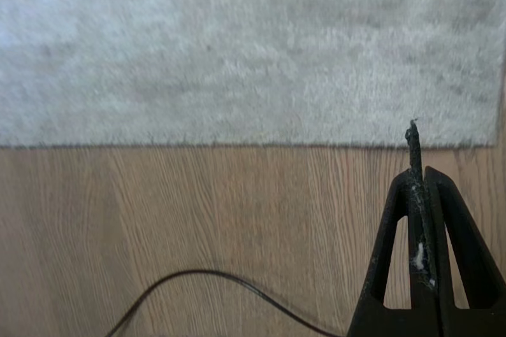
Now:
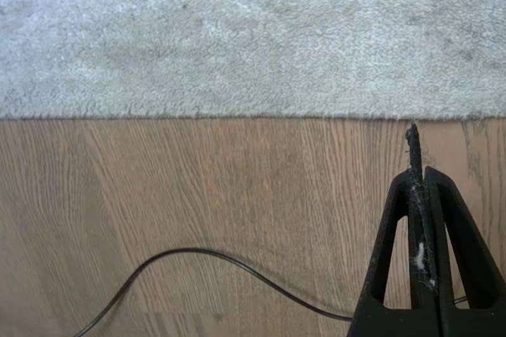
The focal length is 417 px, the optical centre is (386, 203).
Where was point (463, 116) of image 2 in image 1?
[455, 144]
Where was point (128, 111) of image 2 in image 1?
[151, 139]
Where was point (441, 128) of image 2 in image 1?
[436, 155]
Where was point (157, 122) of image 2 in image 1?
[176, 150]
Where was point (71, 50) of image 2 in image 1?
[104, 85]
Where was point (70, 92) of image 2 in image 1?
[100, 122]
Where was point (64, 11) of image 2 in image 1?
[103, 51]
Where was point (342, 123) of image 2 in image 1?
[345, 152]
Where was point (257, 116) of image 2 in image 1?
[268, 145]
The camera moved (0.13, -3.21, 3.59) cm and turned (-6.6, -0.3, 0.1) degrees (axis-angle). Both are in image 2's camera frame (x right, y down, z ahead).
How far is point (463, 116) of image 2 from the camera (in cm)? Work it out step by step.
In image 1: (455, 144)
Lens distortion: small
Corrected for the turn = (455, 144) rotated by (6.6, 0.3, -0.1) degrees = (459, 94)
Disparity in y = 94 - 116 = -22 px
Pixels from centre = 94 - 203 = -109 px
Depth = (focal length × move down - pixels from centre × move ahead) / disparity = (417 × (-3.21) - (-109) × 3.59) / (-22) = (-1338.57 - (-391.31)) / (-22) = -947.26 / (-22) = 43.1 cm
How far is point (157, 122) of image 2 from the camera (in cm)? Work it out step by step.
In image 1: (176, 150)
Lens distortion: small
Corrected for the turn = (176, 150) rotated by (6.6, 0.3, -0.1) degrees = (174, 101)
Disparity in y = 101 - 122 = -21 px
Pixels from centre = 101 - 203 = -102 px
Depth = (focal length × move down - pixels from centre × move ahead) / disparity = (417 × (-3.21) - (-102) × 3.59) / (-21) = (-1338.57 - (-366.18)) / (-21) = -972.39 / (-21) = 46.3 cm
